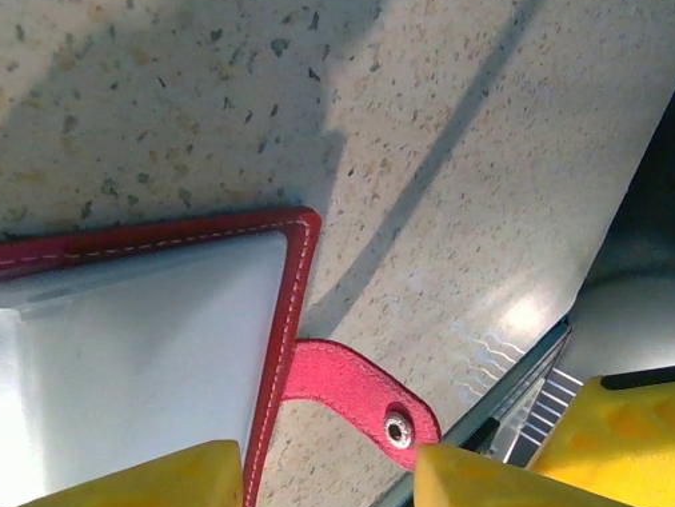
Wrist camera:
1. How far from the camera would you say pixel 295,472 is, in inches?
approx. 7.2in
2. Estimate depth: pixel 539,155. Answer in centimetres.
approx. 24.6cm
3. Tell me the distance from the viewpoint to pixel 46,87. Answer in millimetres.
approx. 68mm
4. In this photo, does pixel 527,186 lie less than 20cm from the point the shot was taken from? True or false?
false
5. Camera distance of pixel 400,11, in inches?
approx. 4.7in
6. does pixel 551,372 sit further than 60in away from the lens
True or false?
false
